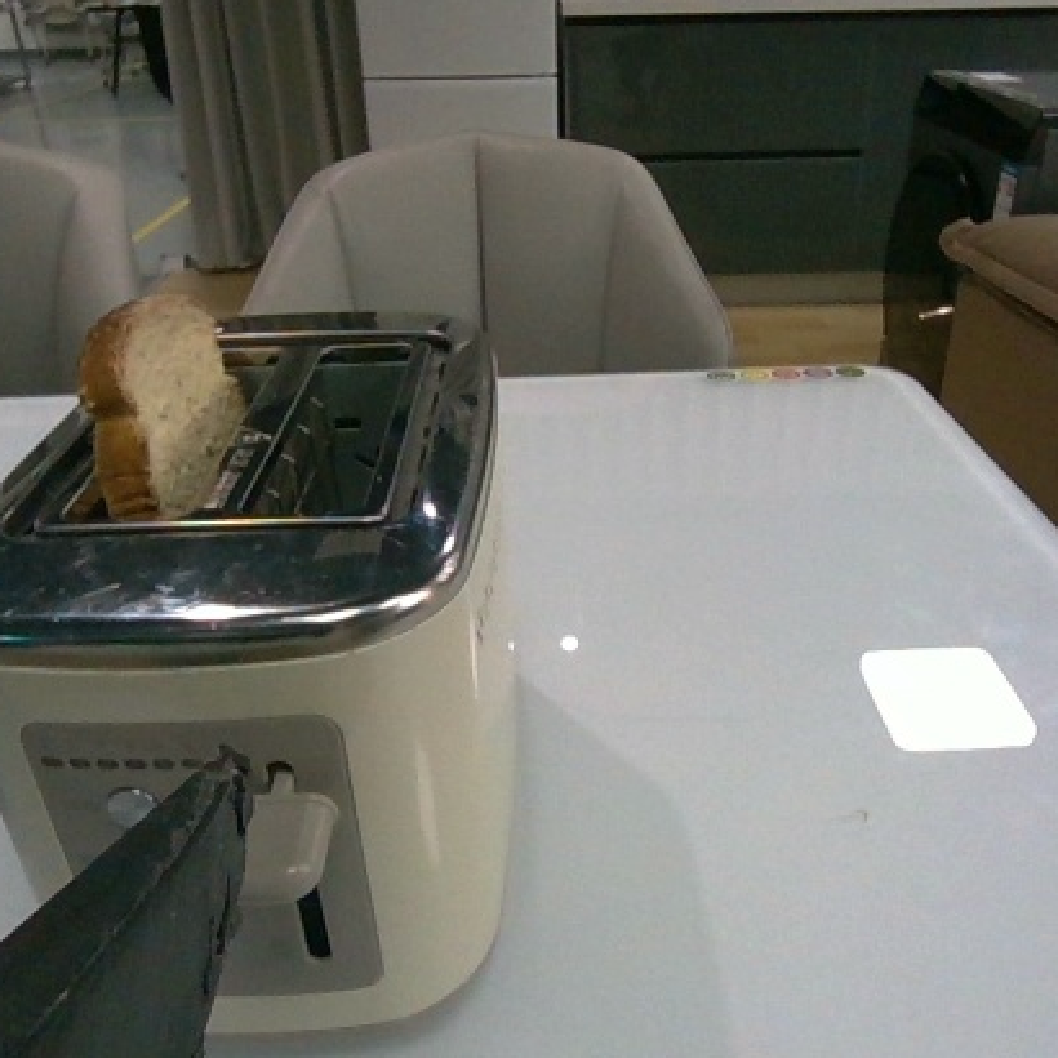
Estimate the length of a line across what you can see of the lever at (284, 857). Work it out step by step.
Real span ≈ 2.9 cm
Edges: (274, 905), (299, 794)
Span in pixels = √((299 - 274)² + (905 - 794)²) = 114 px
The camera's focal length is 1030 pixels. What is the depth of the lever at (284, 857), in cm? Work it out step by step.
Distance from the camera = focal length · real span / span in pixels = 1030 · 2.9 / 114 = 26.2 cm
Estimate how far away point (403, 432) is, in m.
0.344
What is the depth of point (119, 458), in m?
0.322
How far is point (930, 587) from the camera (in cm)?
59.6
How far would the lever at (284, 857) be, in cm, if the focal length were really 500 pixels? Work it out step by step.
Distance from the camera = focal length · real span / span in pixels = 500 · 2.9 / 114 = 12.7 cm
